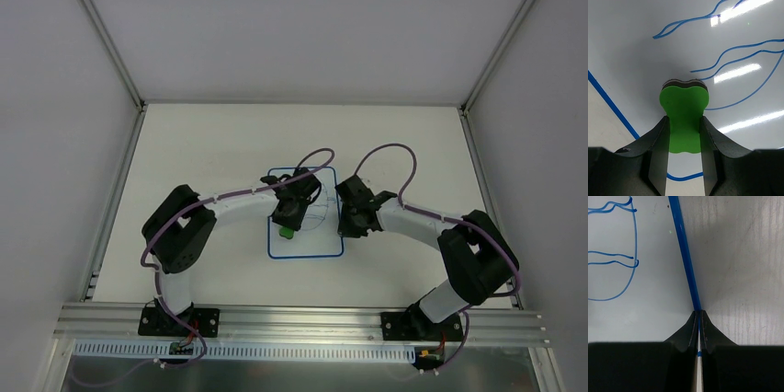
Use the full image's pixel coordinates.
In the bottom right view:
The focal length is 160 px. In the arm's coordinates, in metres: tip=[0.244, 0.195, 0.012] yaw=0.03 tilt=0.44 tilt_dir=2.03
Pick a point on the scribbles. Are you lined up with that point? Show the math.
Scribbles: pixel (607, 263)
Spot straight below the gripper: (699, 312)
Gap right in the picture: about -0.085 m
Gap up in the picture: about 0.045 m
Picture right, in the arm's axes = (cos(yaw), sin(yaw)) = (cos(0.03), sin(0.03)) = (1.000, 0.030)
Picture up, in the arm's axes = (-sin(yaw), cos(yaw)) = (-0.030, 1.000)
Move = gap right * picture right + gap up * picture up = -0.085 * (1.000, 0.030) + 0.045 * (-0.030, 1.000) = (-0.086, 0.042) m
Target = tip + move = (0.244, 0.195) + (-0.086, 0.042) = (0.158, 0.237) m
Distance to move = sqrt((-0.086)^2 + 0.042^2) = 0.096 m
Lined up (within 0.02 m)? 0.096 >= 0.02, so no
